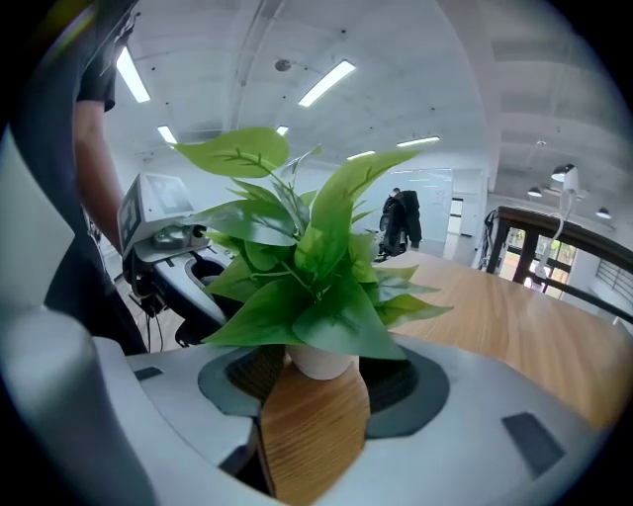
- the spot at pixel column 291, row 143 depth: 4.23 m
- estimated depth of the spot at pixel column 445, row 192: 3.51 m
- the spot at pixel column 442, row 200 camera depth: 3.62 m
- straight-line distance the spot at pixel column 442, row 200 to the spot at pixel column 291, row 143: 5.16 m
